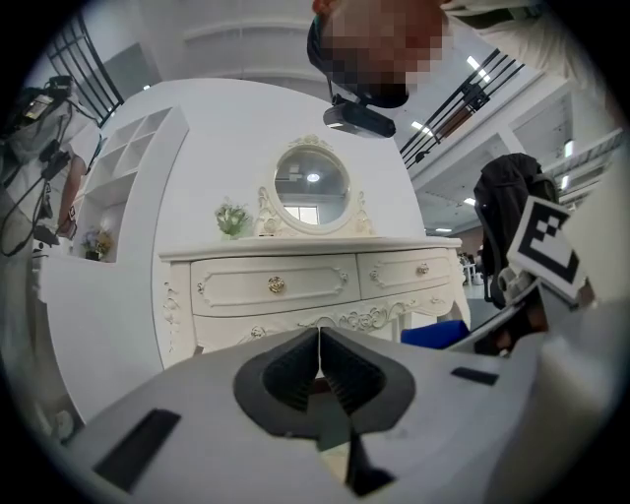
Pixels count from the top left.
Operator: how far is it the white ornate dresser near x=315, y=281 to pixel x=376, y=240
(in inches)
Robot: 7.5 in
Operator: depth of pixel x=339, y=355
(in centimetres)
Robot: 8.0 cm
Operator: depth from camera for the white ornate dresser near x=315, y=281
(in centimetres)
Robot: 33.5 cm
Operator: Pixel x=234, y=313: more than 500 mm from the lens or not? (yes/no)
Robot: no
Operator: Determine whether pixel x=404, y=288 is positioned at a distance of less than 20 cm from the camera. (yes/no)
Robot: no
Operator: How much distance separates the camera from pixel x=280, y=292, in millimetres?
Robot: 304 mm
